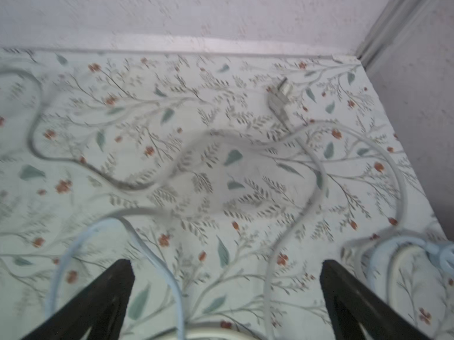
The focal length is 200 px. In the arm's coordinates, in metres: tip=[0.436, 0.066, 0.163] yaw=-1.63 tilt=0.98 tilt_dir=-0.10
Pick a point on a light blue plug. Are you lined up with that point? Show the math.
Light blue plug: pixel (451, 259)
Where the gripper would land, going straight down: (219, 276)
Error right in the image ≈ 0.267 m
Error up in the image ≈ 0.019 m
Image right, in the arm's axes = (cos(yaw), sin(yaw)) = (cos(-1.63), sin(-1.63)) = (-0.059, -0.998)
Image up, in the arm's axes = (-sin(yaw), cos(yaw)) = (0.998, -0.059)
Move = error right × image right + error up × image up = 0.267 × (-0.059, -0.998) + 0.019 × (0.998, -0.059) = (0.003, -0.268) m
New position = tip + move = (0.436, 0.066) + (0.003, -0.268) = (0.439, -0.202) m
Distance to move = √(0.003² + (-0.268)²) = 0.268 m
Lined up (within 0.02 m)? 0.268 ≥ 0.02, so no
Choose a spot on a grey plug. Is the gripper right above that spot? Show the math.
Grey plug: pixel (278, 98)
Where the gripper would land, going straight down: (219, 276)
Error right in the image ≈ 0.093 m
Error up in the image ≈ 0.250 m
Image right, in the arm's axes = (cos(yaw), sin(yaw)) = (cos(-1.63), sin(-1.63)) = (-0.059, -0.998)
Image up, in the arm's axes = (-sin(yaw), cos(yaw)) = (0.998, -0.059)
Move = error right × image right + error up × image up = 0.093 × (-0.059, -0.998) + 0.250 × (0.998, -0.059) = (0.244, -0.108) m
New position = tip + move = (0.436, 0.066) + (0.244, -0.108) = (0.680, -0.042) m
Distance to move = √(0.244² + (-0.108)²) = 0.267 m
Lined up (within 0.02 m)? 0.267 ≥ 0.02, so no
